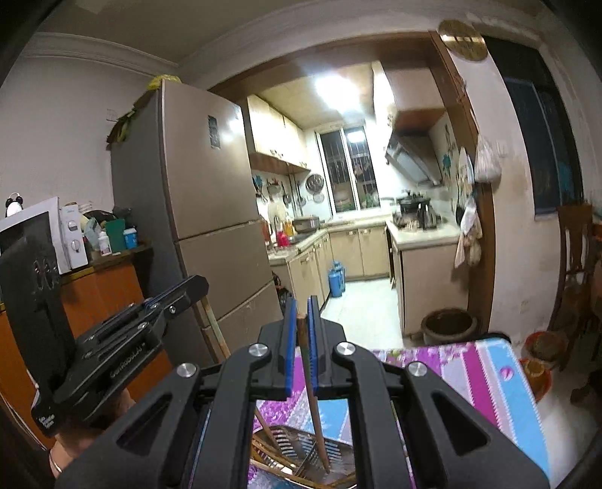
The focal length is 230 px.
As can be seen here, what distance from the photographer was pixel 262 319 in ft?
3.754

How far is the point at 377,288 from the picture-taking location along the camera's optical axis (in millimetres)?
2713

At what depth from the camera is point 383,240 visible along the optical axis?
2.779m

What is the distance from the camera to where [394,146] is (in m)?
2.060

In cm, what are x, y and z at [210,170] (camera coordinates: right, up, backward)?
(-40.1, 34.0, -91.3)

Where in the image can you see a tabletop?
[500,380]

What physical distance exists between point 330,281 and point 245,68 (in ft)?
7.774

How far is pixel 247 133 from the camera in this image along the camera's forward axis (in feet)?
5.644

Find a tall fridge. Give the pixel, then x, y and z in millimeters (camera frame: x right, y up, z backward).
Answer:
(203, 203), at (-403, 186, -869)

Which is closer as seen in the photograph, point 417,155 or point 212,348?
point 212,348

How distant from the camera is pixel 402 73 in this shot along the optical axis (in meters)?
1.130

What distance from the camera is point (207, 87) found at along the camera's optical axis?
127.4cm

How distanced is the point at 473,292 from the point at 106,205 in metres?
2.342

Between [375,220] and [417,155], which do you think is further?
[375,220]

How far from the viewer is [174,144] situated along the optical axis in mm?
727

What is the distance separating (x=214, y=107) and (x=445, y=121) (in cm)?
151.8

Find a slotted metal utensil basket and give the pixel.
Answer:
[301,448]

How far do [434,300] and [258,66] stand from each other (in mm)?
2004

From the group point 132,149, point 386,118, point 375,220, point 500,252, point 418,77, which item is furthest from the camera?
point 375,220

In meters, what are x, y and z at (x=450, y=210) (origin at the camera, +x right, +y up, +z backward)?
(1.264, 0.331, -1.660)
